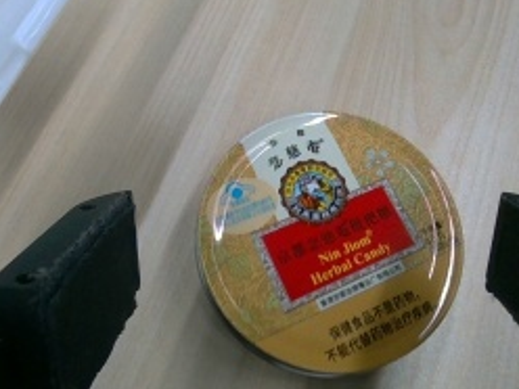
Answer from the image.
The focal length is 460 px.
Teleop here, how wide is the round candy tin so I can set the jaws? A rough figure will do.

~68 mm

From where this photo was taken, how far away is the round candy tin? A rough figure will do.

~118 mm

